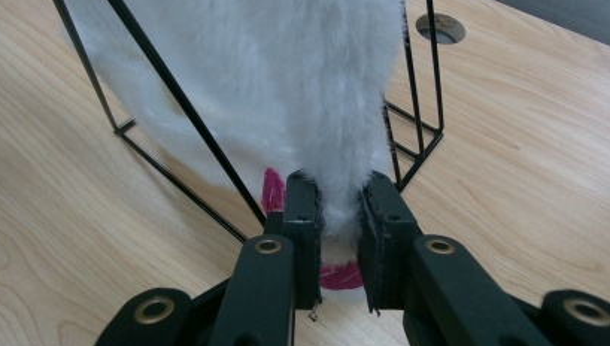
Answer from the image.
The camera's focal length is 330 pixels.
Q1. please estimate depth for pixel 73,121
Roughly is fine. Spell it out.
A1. two hundred forty-eight millimetres

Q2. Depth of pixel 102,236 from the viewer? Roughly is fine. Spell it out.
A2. two hundred two millimetres

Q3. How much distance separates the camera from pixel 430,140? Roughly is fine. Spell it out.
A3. two hundred forty-seven millimetres

